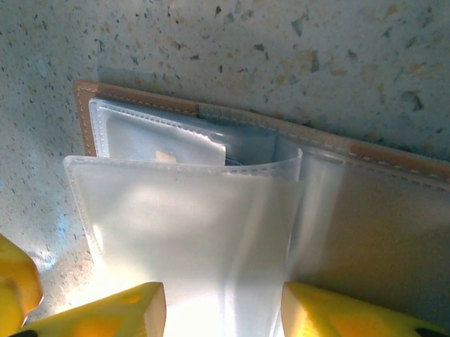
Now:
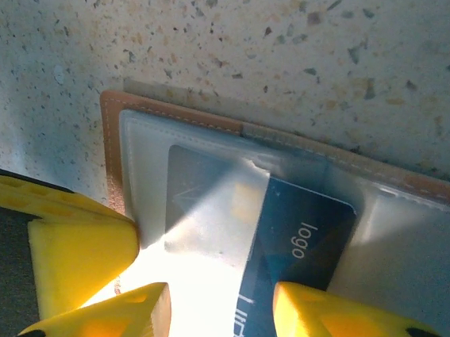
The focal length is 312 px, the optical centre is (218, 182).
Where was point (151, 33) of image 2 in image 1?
[117, 21]
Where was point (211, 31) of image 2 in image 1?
[168, 14]
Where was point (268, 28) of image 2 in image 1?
[218, 6]
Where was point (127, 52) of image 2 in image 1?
[97, 42]
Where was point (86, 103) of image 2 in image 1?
[67, 95]
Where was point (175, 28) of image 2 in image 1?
[136, 15]
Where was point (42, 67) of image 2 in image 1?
[27, 62]
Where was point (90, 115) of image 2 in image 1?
[71, 106]
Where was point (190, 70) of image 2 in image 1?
[153, 55]
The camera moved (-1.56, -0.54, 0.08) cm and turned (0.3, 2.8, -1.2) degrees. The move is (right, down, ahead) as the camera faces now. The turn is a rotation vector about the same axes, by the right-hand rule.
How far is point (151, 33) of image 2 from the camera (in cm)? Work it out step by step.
In image 1: (117, 21)
Lens distortion: small
Corrected for the turn = (117, 21) rotated by (-0.3, -2.8, 1.2) degrees = (104, 18)
Disparity in x = 104 - 151 = -47 px
Pixels from centre = 104 - 218 = -114 px
Depth = (focal length · move right - pixels from centre · move ahead) / disparity = (312 · (-1.56) - (-114) · 0.08) / (-47) = (-486.72 - (-9.12)) / (-47) = -477.6 / (-47) = 10.2 cm
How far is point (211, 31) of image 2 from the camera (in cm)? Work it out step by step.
In image 1: (168, 14)
Lens distortion: small
Corrected for the turn = (168, 14) rotated by (-0.3, -2.8, 1.2) degrees = (156, 13)
Disparity in x = 156 - 211 = -55 px
Pixels from centre = 156 - 218 = -62 px
Depth = (focal length · move right - pixels from centre · move ahead) / disparity = (312 · (-1.56) - (-62) · 0.08) / (-55) = (-486.72 - (-4.96)) / (-55) = -481.76 / (-55) = 8.8 cm
